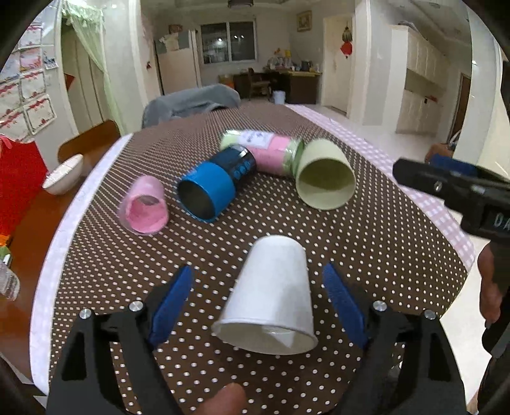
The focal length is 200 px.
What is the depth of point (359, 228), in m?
0.237
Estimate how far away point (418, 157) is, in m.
1.950
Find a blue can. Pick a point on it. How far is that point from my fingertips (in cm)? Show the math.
Where the fingertips would meet: pixel (256, 265), depth ≈ 13.1 cm
Blue can: pixel (206, 189), depth ≈ 21.2 cm
Ahead = object depth − fingertip depth = 21.2 − 13.1 = 8.1 cm
Right of the fingertips ≈ -5.5 cm
Down from the fingertips ≈ -6.2 cm
Total distance = √(ahead² + right² + down²) = √(8.1² + (-5.5)² + (-6.2)²) = 11.6 cm
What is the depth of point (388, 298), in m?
0.161
